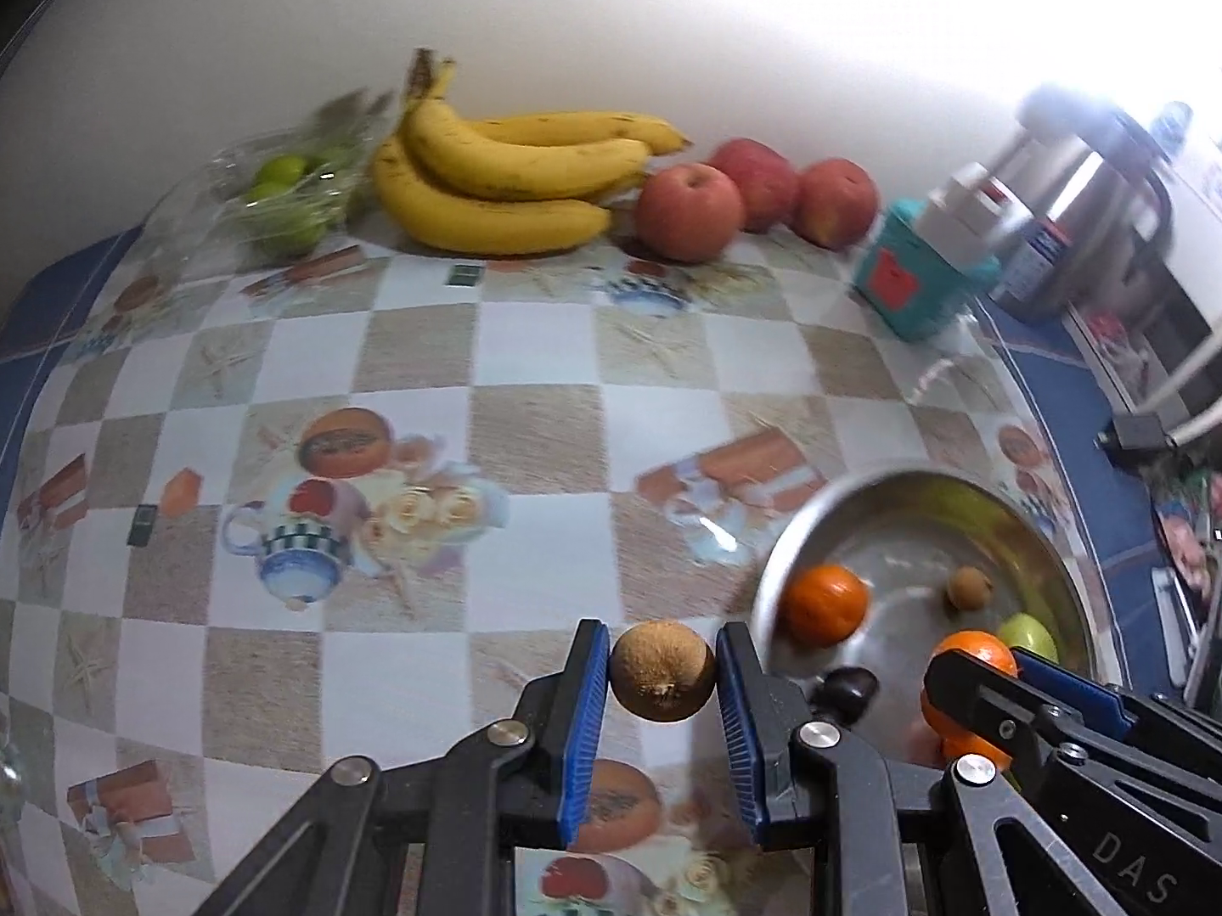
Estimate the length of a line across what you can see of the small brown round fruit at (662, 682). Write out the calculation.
Physical size ≈ 2.4 cm
Opposite edges: (662, 620), (662, 721)
Size in pixels = 721 − 620 = 101 px
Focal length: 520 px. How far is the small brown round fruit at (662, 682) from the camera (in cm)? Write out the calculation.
Depth = focal length × physical size / size in pixels = 520 × 2.4 / 101 = 12.4 cm
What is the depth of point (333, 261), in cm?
27.7
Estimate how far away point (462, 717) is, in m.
0.18
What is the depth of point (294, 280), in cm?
26.2
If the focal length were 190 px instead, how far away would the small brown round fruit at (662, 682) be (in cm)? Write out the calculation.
Depth = focal length × physical size / size in pixels = 190 × 2.4 / 101 = 4.5 cm
